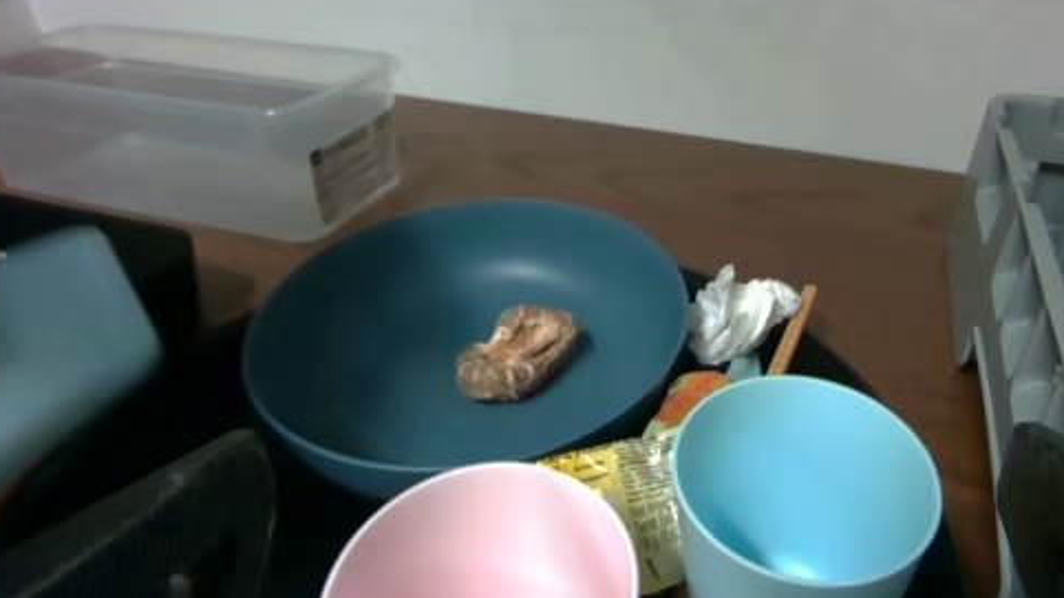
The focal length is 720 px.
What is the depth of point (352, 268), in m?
0.384
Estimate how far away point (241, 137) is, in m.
0.439
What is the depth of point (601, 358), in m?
0.363
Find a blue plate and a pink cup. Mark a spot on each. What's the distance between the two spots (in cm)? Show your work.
Blue plate: pixel (369, 318), depth: about 38.1 cm
Pink cup: pixel (497, 546), depth: about 21.2 cm
Offset in the image plane: about 11.1 cm
Depth offset = 38.1 - 21.2 = 16.9 cm
Total distance = sqrt(offset in the image plane^2 + depth offset^2) = sqrt(11.1^2 + 16.9^2) = 20.2 cm
